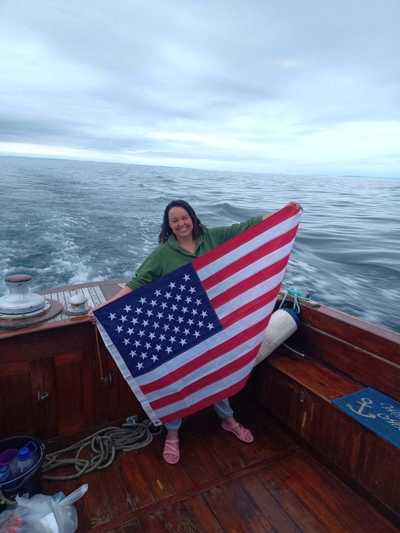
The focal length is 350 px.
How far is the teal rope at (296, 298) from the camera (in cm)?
254.3
